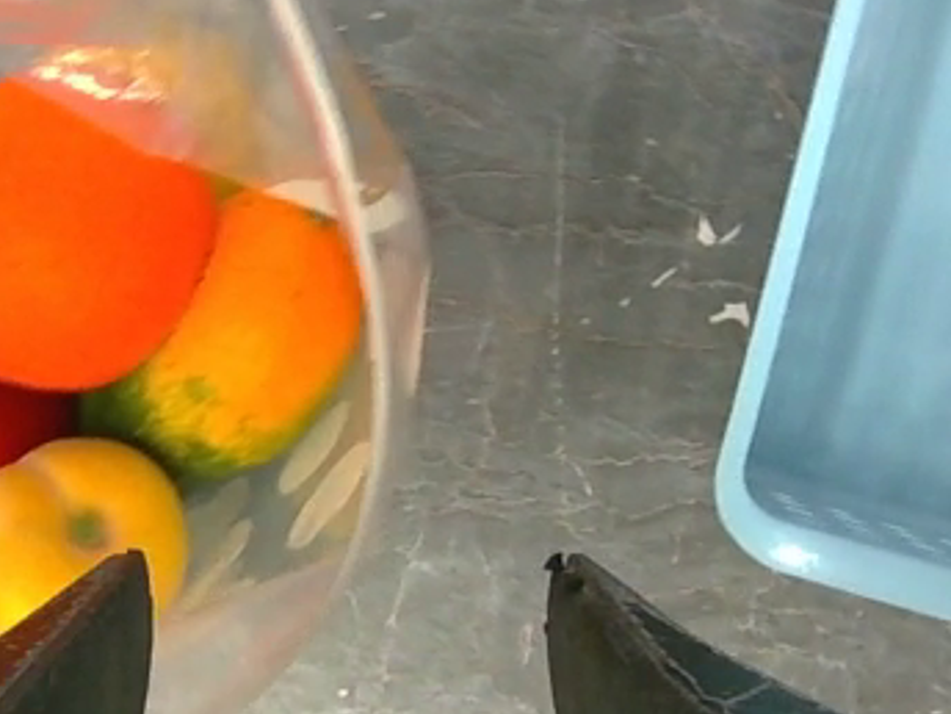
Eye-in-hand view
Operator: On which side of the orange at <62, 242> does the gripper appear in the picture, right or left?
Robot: right
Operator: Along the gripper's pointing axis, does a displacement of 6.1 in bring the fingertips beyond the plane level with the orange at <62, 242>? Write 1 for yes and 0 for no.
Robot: 1
